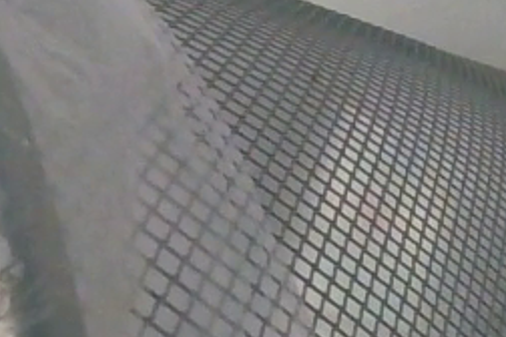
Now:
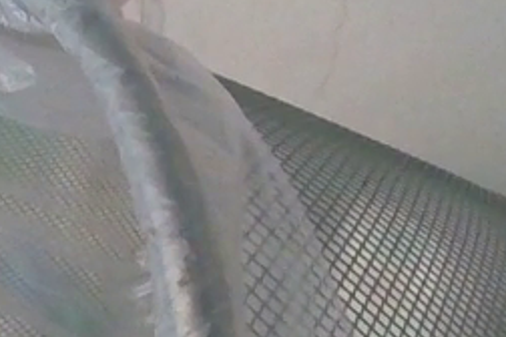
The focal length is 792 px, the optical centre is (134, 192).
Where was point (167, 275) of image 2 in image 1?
out of view
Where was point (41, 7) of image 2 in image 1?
out of view
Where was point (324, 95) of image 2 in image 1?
out of view
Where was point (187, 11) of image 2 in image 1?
out of view
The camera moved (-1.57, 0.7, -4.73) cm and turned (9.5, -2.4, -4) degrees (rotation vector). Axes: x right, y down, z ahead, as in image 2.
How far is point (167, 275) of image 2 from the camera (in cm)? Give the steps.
Match in image 1: out of view, so can't triangulate
Estimated depth ≈ 11.0 cm
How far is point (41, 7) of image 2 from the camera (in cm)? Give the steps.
Match in image 1: out of view, so can't triangulate
Estimated depth ≈ 15.1 cm
